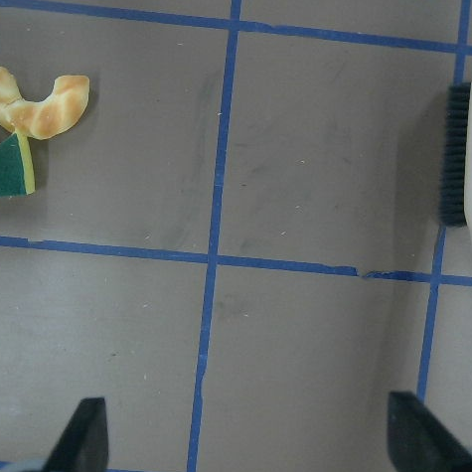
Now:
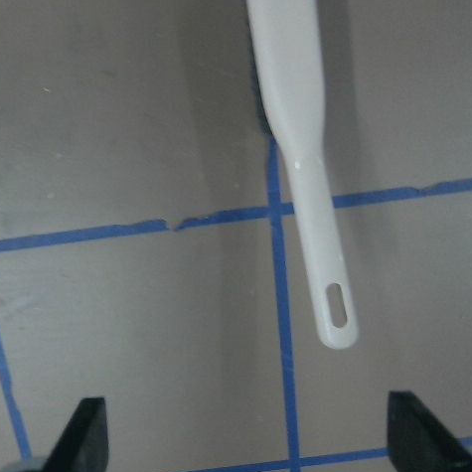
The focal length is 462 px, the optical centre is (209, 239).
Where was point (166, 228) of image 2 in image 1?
[356, 274]
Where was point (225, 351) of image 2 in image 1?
[376, 380]
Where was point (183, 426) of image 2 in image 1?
[327, 440]
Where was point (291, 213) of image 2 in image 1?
[447, 282]
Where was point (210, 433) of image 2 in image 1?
[347, 450]
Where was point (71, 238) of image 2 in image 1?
[287, 267]
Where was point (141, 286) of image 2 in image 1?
[327, 314]
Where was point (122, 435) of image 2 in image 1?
[277, 438]
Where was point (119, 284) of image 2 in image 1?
[312, 309]
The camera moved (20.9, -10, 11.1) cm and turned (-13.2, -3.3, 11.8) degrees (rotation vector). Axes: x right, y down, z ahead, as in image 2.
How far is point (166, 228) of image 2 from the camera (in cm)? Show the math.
In image 1: (356, 274)
Lens distortion: small
With the camera's turn undone = (356, 274) rotated by (13.2, 3.3, -11.8) degrees = (382, 132)
Shift in x = 382 - 166 = 216 px
Pixels from centre = 382 - 209 = 173 px
Depth = (focal length * move right - pixels from centre * move ahead) / shift = (462 * 20.9 - 173 * 11.1) / 216 = (9655.8 - 1920.3) / 216 = 7735.5 / 216 = 35.8 cm
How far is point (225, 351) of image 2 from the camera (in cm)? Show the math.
In image 1: (376, 380)
Lens distortion: small
With the camera's turn undone = (376, 380) rotated by (13.2, 3.3, -11.8) degrees = (415, 233)
Shift in x = 415 - 225 = 190 px
Pixels from centre = 415 - 209 = 206 px
Depth = (focal length * move right - pixels from centre * move ahead) / shift = (462 * 20.9 - 206 * 11.1) / 190 = (9655.8 - 2286.6) / 190 = 7369.2 / 190 = 38.8 cm
